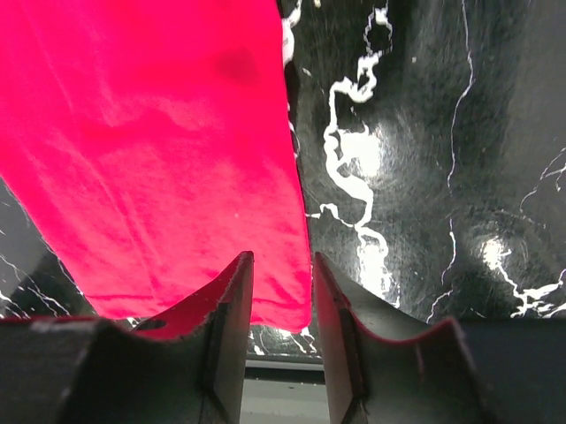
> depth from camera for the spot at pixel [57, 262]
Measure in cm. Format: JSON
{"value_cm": 28.2}
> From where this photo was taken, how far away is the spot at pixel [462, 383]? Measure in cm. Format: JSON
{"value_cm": 3.6}
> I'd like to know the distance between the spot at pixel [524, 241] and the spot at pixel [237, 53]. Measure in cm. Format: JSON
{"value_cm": 19.2}
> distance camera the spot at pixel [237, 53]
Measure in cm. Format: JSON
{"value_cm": 16.4}
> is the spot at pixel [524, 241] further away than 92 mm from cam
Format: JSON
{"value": true}
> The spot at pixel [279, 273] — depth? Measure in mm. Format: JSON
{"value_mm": 239}
